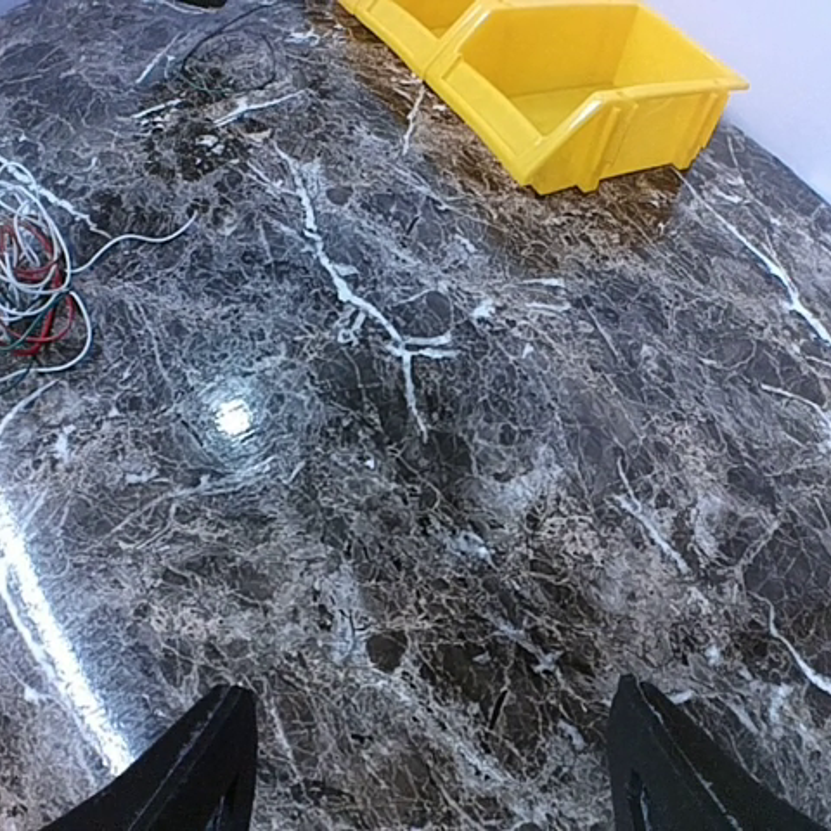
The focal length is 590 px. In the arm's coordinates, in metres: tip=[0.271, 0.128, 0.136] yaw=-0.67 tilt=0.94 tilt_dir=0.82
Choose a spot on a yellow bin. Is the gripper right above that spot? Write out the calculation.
Yellow bin: at (553, 61)
Where the gripper would land: (397, 713)
Offset right in the picture ~ 0.097 m
Offset up in the picture ~ 0.402 m
Picture right, in the arm's axes = (cos(yaw), sin(yaw)) = (cos(-0.67), sin(-0.67)) = (0.784, -0.621)
Picture up, in the arm's axes = (-sin(yaw), cos(yaw)) = (0.621, 0.784)
Move = offset right * picture right + offset up * picture up = 0.097 * (0.784, -0.621) + 0.402 * (0.621, 0.784) = (0.326, 0.255) m
New position = tip + move = (0.271, 0.128) + (0.326, 0.255) = (0.597, 0.383) m
Length of the move = sqrt(0.326**2 + 0.255**2) = 0.414 m
Lined up (within 0.02 m)? 0.414 >= 0.02, so no
